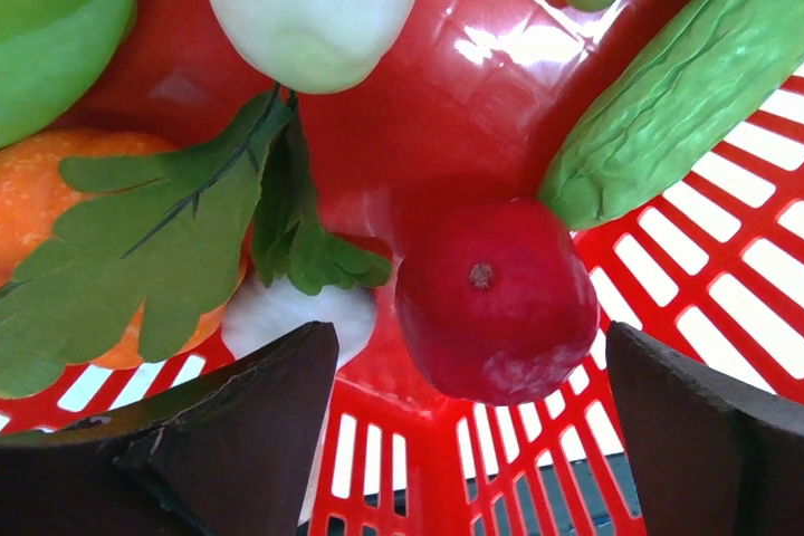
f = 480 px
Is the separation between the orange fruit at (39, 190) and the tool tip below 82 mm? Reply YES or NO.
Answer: NO.
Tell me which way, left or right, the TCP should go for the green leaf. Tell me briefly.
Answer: Aligning the TCP with the green leaf requires a shift to the left.
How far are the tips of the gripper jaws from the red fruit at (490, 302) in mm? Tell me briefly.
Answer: Straight-line range from the fingertips to the red fruit at (490, 302): 13 mm.
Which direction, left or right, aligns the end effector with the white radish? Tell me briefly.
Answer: With the gripper as reference, the white radish sits to the left.
